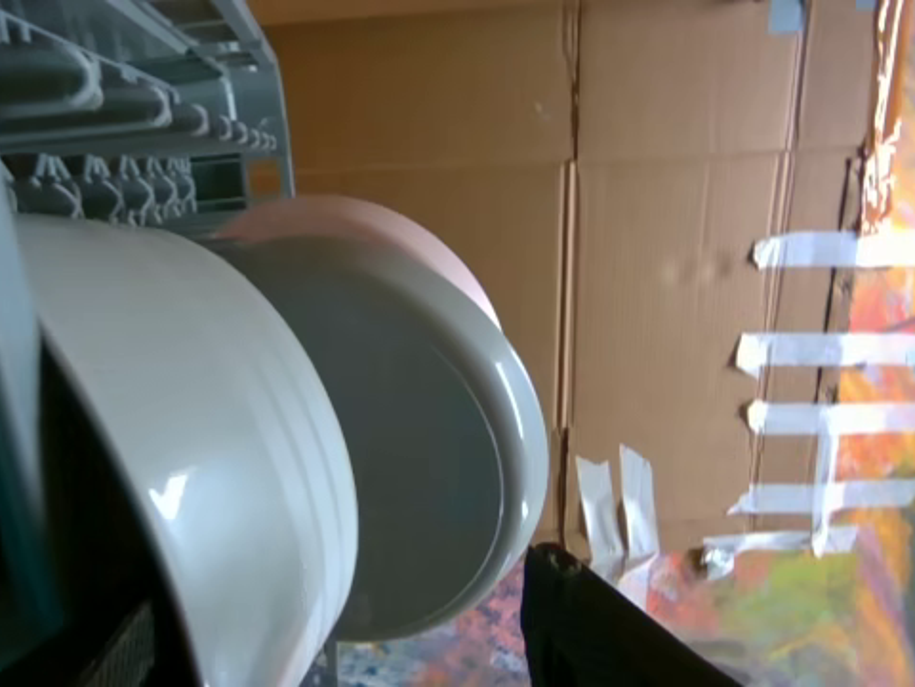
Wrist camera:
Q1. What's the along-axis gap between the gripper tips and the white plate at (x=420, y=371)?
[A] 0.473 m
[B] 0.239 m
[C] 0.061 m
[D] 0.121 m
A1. [D] 0.121 m

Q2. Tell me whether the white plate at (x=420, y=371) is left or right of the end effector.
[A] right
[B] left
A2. [A] right

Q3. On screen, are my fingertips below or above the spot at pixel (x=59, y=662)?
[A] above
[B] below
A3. [A] above

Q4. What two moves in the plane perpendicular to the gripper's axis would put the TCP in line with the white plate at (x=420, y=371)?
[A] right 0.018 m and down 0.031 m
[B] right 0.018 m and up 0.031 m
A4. [A] right 0.018 m and down 0.031 m

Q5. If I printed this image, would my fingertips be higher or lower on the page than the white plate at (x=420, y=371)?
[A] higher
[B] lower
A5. [B] lower

